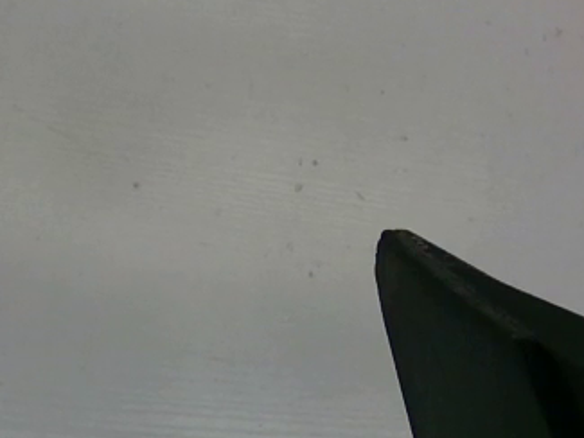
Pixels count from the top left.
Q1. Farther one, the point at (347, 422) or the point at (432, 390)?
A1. the point at (347, 422)

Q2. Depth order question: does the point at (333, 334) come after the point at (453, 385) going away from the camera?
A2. yes

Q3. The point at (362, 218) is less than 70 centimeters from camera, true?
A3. yes

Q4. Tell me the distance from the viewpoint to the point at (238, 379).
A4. 36.3 centimeters

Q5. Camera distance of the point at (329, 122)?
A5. 38.0 centimeters

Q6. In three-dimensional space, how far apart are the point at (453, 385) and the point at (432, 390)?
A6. 1.0 centimeters

